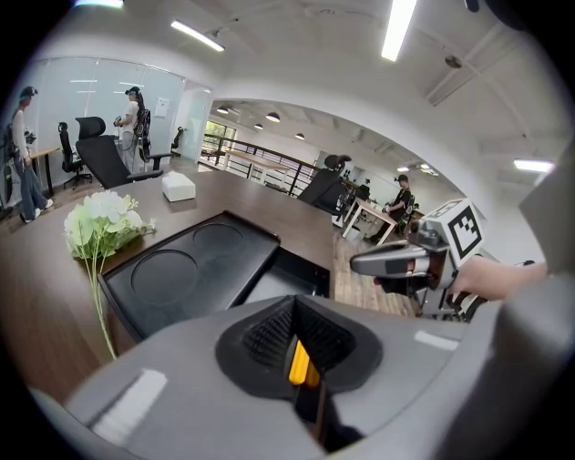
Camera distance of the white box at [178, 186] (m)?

~0.4 m.

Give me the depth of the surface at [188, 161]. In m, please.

~3.4 m.

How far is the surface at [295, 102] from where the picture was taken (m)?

~2.1 m.

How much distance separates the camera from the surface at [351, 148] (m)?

~3.9 m.

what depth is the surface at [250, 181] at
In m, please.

~0.8 m.

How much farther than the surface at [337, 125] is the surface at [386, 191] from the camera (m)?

~0.6 m.

